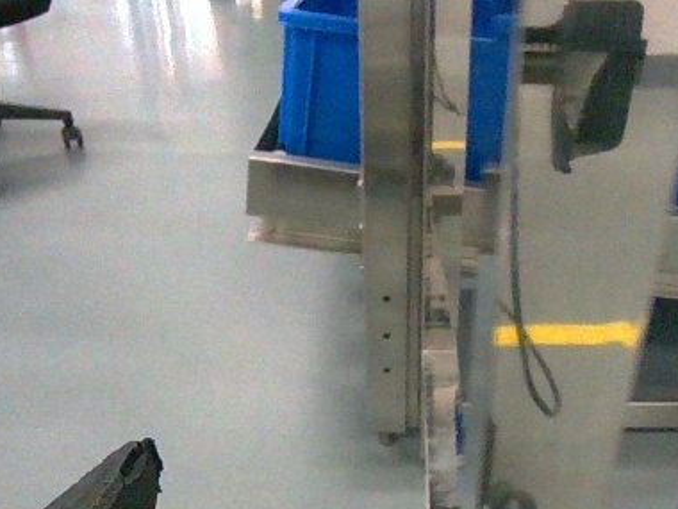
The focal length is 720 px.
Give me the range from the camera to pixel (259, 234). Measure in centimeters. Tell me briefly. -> 88.4 cm or so.
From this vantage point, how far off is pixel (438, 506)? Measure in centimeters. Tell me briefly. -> Somewhere near 58.7 cm.
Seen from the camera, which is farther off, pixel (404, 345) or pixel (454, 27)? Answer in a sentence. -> Pixel (404, 345) is deeper.
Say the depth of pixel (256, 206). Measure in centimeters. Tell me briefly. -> Maybe 83.9 cm.
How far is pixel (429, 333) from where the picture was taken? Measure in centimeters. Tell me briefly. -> 75.1 cm or so.
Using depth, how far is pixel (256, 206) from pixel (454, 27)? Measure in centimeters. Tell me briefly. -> About 32.9 cm.
